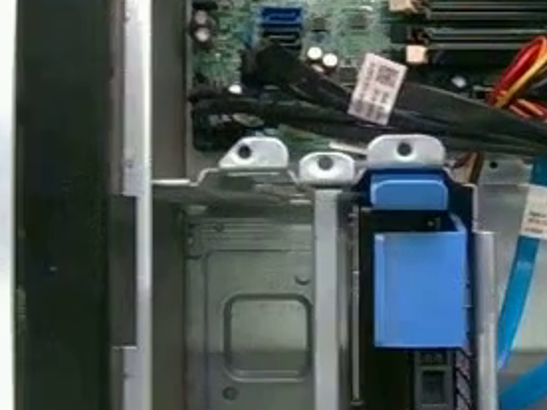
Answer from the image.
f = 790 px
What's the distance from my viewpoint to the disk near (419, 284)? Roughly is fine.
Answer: 18 cm
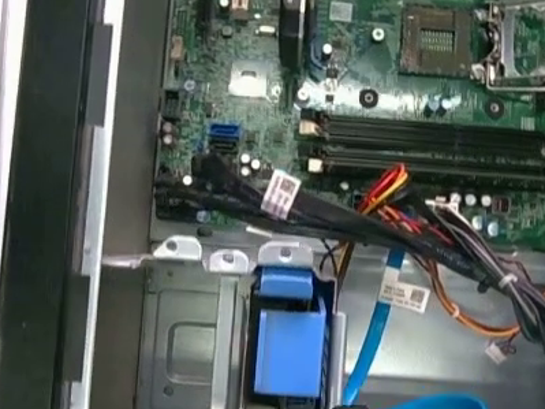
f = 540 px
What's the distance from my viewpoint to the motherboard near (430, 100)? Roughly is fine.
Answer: 31 cm
